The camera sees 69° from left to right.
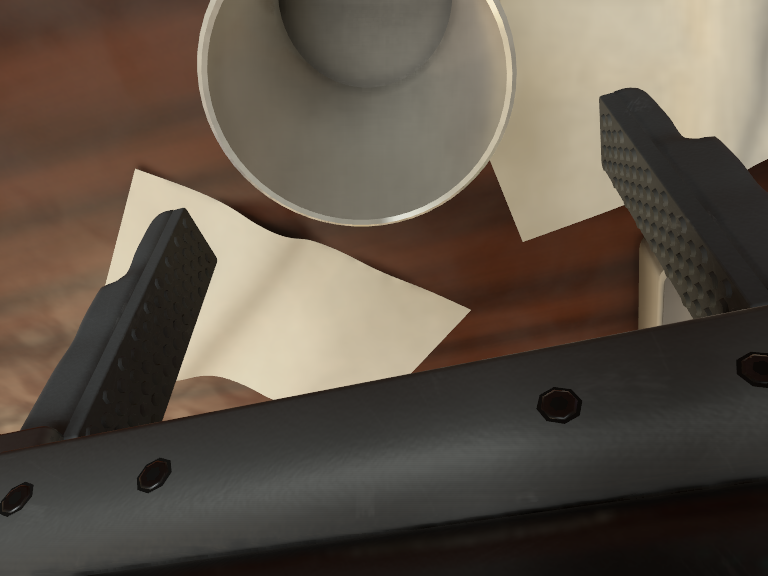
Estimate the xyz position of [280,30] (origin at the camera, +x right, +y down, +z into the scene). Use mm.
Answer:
(-36, -89, 194)

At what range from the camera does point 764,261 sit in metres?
0.084

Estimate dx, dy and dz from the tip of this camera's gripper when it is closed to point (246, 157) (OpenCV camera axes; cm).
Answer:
(-3.7, -0.6, -0.6)

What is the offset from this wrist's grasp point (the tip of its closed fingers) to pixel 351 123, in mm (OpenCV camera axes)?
(-12, -29, 41)

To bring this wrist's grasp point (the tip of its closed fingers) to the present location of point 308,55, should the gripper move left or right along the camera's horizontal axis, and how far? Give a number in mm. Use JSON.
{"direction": "left", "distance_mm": 29}

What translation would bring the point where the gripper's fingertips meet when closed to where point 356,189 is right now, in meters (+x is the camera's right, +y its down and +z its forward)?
(-0.009, -0.001, 0.013)

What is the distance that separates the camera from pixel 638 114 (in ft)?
0.404

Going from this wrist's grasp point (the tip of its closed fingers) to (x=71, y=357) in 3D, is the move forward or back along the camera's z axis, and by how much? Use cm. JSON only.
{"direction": "back", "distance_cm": 3.5}

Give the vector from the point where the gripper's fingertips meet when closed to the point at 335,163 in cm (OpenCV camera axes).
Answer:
(-1.6, -1.1, 2.1)

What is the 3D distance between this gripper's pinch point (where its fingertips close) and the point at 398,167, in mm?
21

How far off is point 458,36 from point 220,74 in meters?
0.083

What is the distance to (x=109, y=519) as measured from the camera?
6.8 cm

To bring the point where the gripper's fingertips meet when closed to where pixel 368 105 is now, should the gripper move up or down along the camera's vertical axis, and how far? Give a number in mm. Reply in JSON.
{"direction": "up", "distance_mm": 38}

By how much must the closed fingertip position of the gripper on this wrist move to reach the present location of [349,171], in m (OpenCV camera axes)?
(-0.012, -0.008, 0.020)

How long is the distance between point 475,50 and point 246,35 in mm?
65

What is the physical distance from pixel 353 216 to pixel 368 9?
86mm

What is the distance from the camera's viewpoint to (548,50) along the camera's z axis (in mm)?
211

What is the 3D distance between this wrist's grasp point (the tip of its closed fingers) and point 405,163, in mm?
22

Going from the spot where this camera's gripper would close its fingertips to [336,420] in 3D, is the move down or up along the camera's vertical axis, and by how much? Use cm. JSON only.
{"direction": "down", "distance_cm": 4.4}

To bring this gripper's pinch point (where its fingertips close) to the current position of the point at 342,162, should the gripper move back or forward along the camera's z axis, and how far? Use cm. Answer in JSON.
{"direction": "forward", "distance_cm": 2.3}
